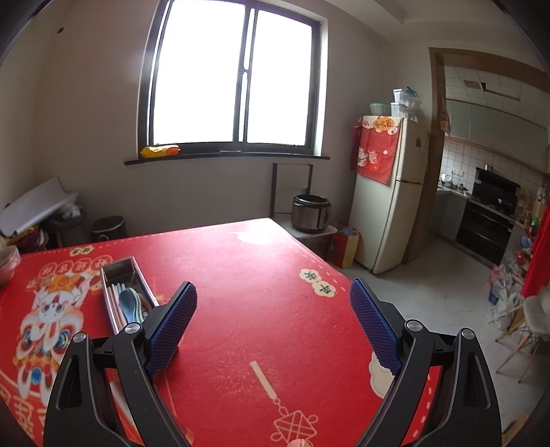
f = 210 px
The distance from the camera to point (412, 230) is 182 centimetres.
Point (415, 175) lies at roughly 145 centimetres from the camera.
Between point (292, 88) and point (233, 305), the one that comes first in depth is point (233, 305).
